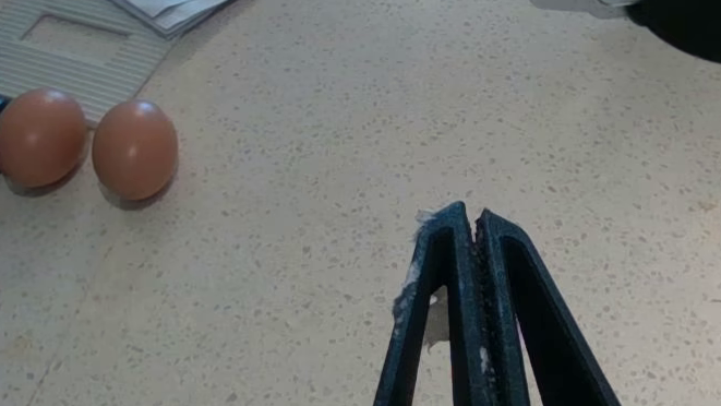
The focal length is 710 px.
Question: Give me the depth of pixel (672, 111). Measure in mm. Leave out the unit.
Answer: 429

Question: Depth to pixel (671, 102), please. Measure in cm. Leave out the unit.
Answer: 43.4

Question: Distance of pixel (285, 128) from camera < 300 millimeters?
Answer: No

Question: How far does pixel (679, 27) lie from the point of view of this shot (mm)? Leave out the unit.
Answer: 451

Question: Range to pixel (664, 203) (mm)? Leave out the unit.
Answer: 387

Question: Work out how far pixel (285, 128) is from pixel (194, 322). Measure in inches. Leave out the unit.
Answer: 5.3

